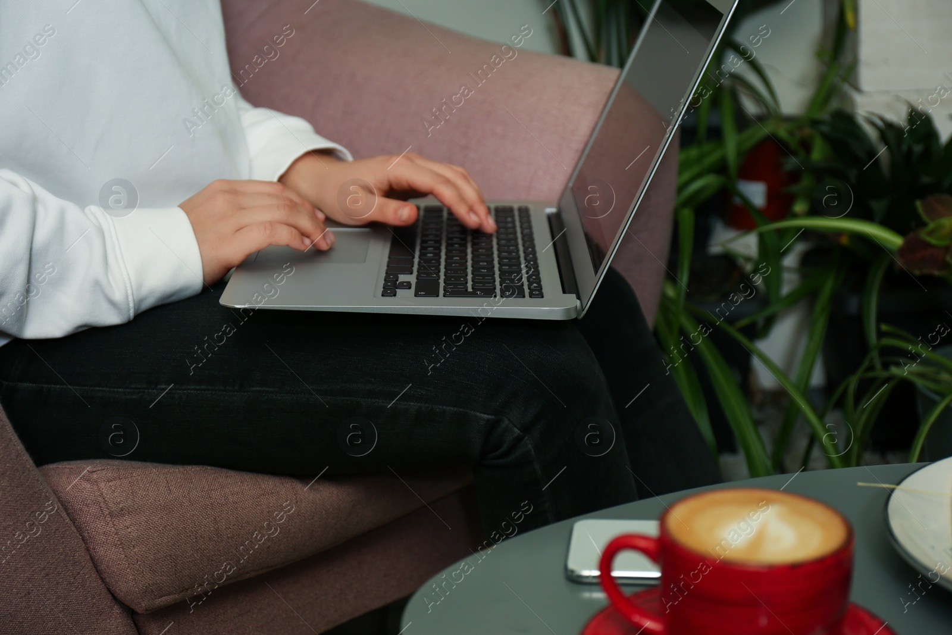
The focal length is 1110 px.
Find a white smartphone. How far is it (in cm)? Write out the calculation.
Location: (598, 541)
Opposite edges: (569, 547), (657, 566)
Apparent size = √((657 − 569)² + (566 − 547)²) = 90 px
Real size ≈ 6.6 cm
Distance = focal length × real size / apparent size = 1110 × 6.6 / 90 = 81.4 cm
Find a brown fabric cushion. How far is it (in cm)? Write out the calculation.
Location: (220, 522)
Opposite edges: (79, 529), (467, 480)
Apparent size = √((467 − 79)² + (529 − 480)²) = 391 px
Real size ≈ 38.2 cm
Distance = focal length × real size / apparent size = 1110 × 38.2 / 391 = 108.4 cm
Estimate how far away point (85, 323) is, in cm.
110.9
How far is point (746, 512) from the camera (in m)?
0.682
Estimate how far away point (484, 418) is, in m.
1.051
